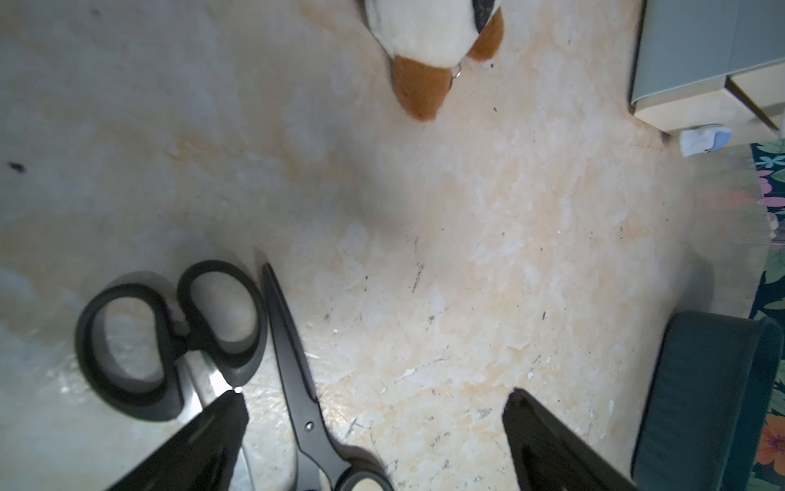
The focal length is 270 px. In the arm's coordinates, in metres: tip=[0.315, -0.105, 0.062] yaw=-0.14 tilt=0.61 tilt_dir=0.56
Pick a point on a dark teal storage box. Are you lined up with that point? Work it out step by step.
Dark teal storage box: at (677, 440)
Where the gripper would land if lowered vertically: (336, 345)
Offset right in the picture ≈ 0.376 m
Offset up in the picture ≈ -0.169 m
Picture right, in the arm's axes = (cos(yaw), sin(yaw)) = (cos(-0.14), sin(-0.14)) = (0.990, -0.140)
Picture up, in the arm's axes = (-sin(yaw), cos(yaw)) = (0.140, 0.990)
Move = offset right * picture right + offset up * picture up = 0.376 * (0.990, -0.140) + (-0.169) * (0.140, 0.990) = (0.349, -0.220) m
Target = tip + move = (0.315, -0.105) + (0.349, -0.220) = (0.664, -0.325) m
Distance to move = sqrt(0.349^2 + (-0.220)^2) = 0.413 m
Lined up (within 0.02 m)? 0.413 >= 0.02, so no
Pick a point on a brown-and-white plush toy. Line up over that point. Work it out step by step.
Brown-and-white plush toy: at (426, 33)
Where the gripper would land if lowered vertically: (336, 345)
Offset right in the picture ≈ 0.031 m
Offset up in the picture ≈ 0.130 m
Picture right, in the arm's axes = (cos(yaw), sin(yaw)) = (cos(-0.14), sin(-0.14)) = (0.990, -0.140)
Picture up, in the arm's axes = (-sin(yaw), cos(yaw)) = (0.140, 0.990)
Move = offset right * picture right + offset up * picture up = 0.031 * (0.990, -0.140) + 0.130 * (0.140, 0.990) = (0.049, 0.124) m
Target = tip + move = (0.315, -0.105) + (0.049, 0.124) = (0.364, 0.019) m
Distance to move = sqrt(0.049^2 + 0.124^2) = 0.133 m
Lined up before the move (within 0.02 m)? 0.133 >= 0.02, so no
